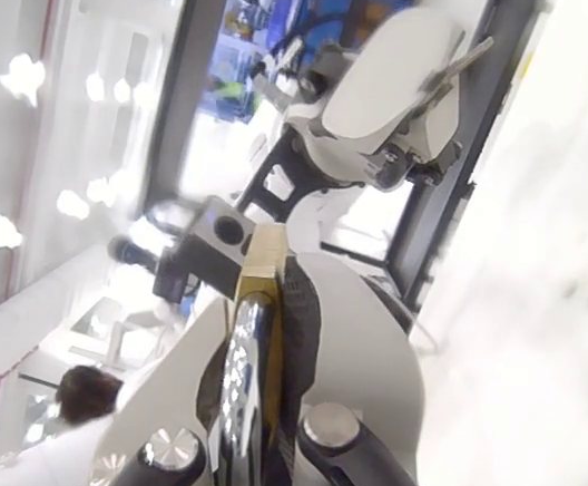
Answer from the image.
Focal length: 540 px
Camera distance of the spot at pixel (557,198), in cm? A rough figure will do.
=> About 38cm.
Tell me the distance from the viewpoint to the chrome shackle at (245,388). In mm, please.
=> About 101mm.
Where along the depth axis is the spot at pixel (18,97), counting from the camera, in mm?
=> About 5401mm.
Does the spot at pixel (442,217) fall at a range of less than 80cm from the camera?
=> No.
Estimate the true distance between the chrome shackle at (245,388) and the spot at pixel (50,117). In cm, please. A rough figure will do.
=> About 621cm.
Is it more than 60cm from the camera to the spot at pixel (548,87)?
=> No.
